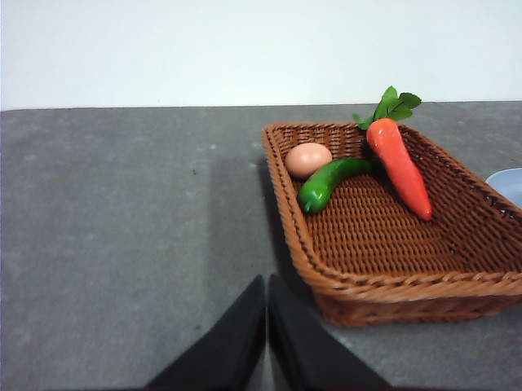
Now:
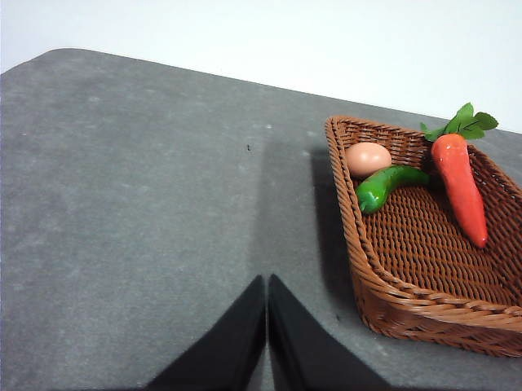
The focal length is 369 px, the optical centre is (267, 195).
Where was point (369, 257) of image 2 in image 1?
[309, 256]
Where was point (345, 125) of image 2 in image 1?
[281, 131]
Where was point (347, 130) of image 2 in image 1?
[284, 136]
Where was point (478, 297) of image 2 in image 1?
[429, 269]
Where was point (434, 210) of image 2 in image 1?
[380, 194]
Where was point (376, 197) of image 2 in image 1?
[319, 195]
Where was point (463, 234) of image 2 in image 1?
[410, 211]
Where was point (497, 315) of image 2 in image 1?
[436, 285]
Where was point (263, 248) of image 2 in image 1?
[219, 269]
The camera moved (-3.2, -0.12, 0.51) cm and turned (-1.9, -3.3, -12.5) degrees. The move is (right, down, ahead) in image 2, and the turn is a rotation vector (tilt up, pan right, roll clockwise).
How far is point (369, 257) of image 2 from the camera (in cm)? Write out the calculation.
Same point in image 1: (309, 256)
Lens distortion: small
Corrected for the turn = (309, 256) rotated by (1.9, 3.3, 12.5) degrees = (317, 254)
Disparity in x = 317 − 369 = -52 px
Pixels from centre = 317 − 267 = 50 px
Depth = (focal length × move right − pixels from centre × move ahead) / disparity = (369 × (-3.2) − 50 × 0.51) / (-52) = (-1180.8 − 25.5) / (-52) = -1206.3 / (-52) = 23.2 cm
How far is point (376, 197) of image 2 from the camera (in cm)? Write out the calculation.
Same point in image 1: (319, 195)
Lens distortion: small
Corrected for the turn = (319, 195) rotated by (1.9, 3.3, 12.5) degrees = (341, 196)
Disparity in x = 341 − 376 = -35 px
Pixels from centre = 341 − 267 = 74 px
Depth = (focal length × move right − pixels from centre × move ahead) / disparity = (369 × (-3.2) − 74 × 0.51) / (-35) = (-1180.8 − 37.74) / (-35) = -1218.54 / (-35) = 34.8 cm
